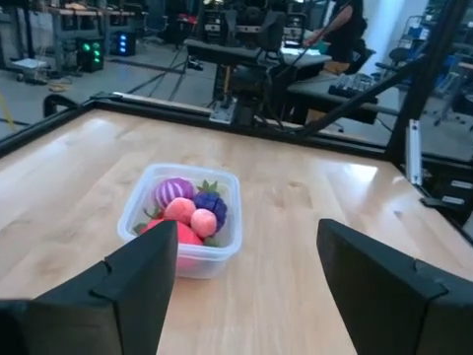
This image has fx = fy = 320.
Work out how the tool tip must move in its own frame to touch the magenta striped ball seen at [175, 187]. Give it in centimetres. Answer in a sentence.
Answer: It's 6.7 centimeters left, 8.7 centimeters down and 26.8 centimeters forward in the gripper's frame.
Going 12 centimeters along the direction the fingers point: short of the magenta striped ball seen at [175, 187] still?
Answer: yep
